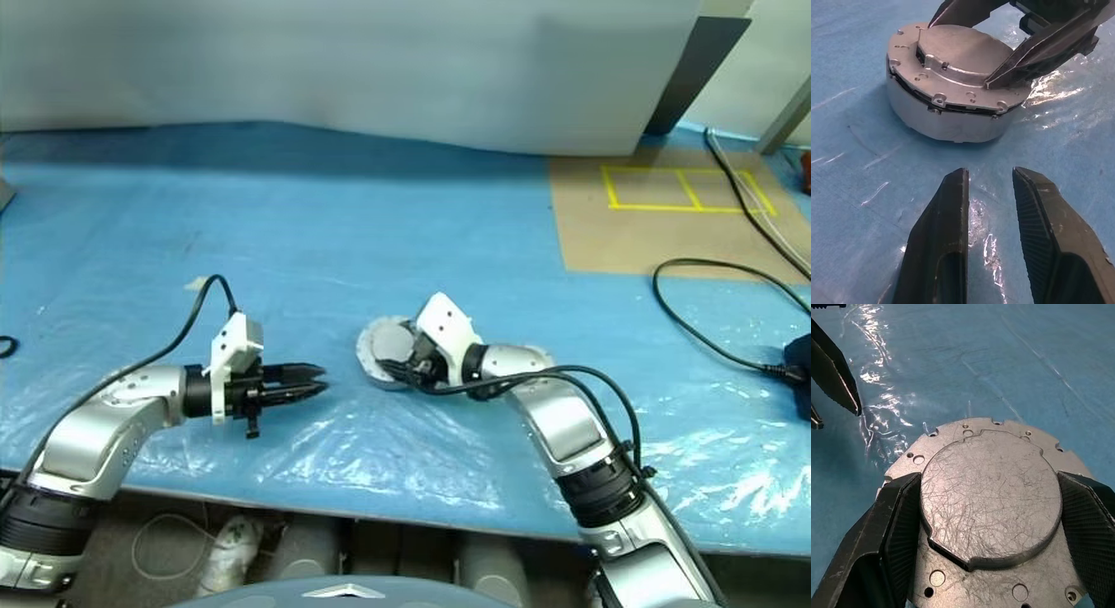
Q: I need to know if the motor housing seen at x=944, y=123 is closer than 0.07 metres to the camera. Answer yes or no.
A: No
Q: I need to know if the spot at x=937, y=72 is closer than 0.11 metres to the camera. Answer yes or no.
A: No
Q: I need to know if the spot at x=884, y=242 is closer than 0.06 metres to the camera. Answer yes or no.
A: No
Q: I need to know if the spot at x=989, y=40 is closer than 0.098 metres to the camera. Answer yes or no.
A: No
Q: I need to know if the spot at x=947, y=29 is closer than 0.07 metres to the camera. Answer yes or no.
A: No
